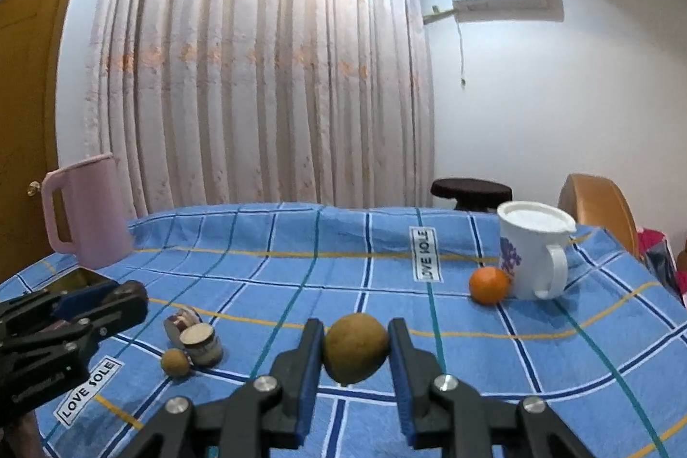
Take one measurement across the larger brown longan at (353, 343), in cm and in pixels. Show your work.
Actual size: about 2.6 cm
Edge pixels: (342, 316), (368, 378)
Size in the image = sqrt((368 - 342)^2 + (378 - 316)^2) = 67 px
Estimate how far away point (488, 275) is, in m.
0.305
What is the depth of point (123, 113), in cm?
77.5
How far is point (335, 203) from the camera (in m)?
1.763
